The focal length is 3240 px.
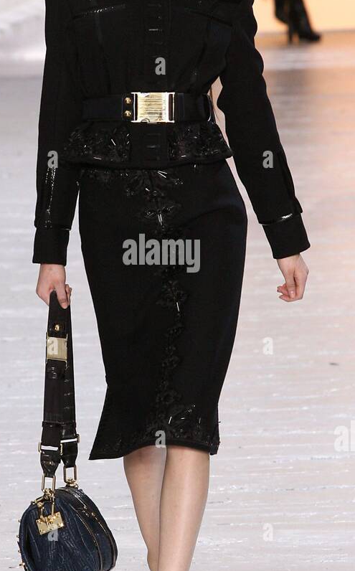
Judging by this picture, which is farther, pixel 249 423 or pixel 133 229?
pixel 249 423

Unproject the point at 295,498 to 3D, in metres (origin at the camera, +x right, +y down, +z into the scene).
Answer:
(0.21, 0.38, 5.75)

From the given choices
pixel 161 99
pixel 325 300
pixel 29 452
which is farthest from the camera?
pixel 325 300

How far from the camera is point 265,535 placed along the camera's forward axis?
17.8 feet

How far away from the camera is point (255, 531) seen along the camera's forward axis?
5.46 m

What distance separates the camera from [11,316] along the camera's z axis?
27.1 ft

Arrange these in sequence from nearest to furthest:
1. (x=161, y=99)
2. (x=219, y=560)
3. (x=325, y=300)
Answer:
(x=161, y=99), (x=219, y=560), (x=325, y=300)

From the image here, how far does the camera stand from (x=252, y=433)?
648 cm

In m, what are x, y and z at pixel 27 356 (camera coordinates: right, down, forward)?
(-0.35, 0.17, 7.60)

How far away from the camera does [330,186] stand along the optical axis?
11276 millimetres

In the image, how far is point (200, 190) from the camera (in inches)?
171

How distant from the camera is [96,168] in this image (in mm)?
4367

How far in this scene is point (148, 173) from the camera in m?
4.31

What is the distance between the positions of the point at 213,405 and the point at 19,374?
2.98m

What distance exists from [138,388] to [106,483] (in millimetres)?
1584

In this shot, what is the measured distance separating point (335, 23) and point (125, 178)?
60.3 feet

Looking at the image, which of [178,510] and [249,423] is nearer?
[178,510]

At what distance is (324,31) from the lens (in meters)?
22.3

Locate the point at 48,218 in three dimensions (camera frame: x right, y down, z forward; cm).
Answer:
(-18, -9, 444)

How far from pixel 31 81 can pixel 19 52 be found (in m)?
0.85

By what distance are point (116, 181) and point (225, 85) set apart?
22 cm

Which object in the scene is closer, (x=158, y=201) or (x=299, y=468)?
(x=158, y=201)

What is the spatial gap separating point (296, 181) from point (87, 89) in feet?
23.4
